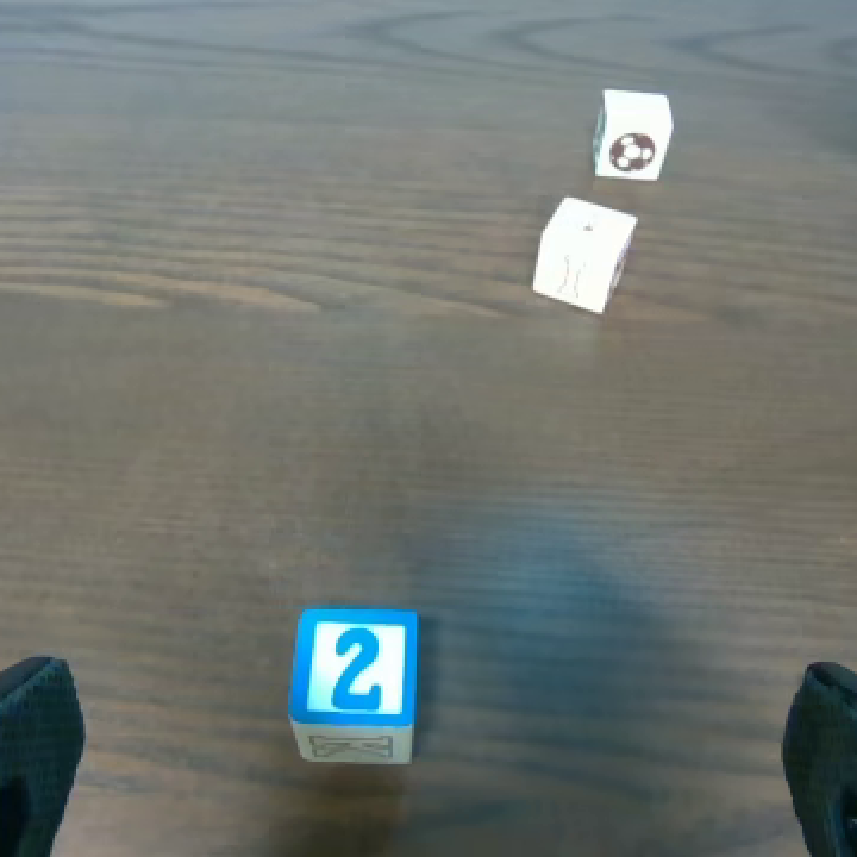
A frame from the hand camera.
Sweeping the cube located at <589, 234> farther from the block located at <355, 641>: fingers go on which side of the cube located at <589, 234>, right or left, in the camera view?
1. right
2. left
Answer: 2
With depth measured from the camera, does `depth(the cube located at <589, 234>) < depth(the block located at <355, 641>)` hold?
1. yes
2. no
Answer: 2
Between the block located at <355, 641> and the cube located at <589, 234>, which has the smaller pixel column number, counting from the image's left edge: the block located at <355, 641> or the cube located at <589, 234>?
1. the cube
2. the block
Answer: 2
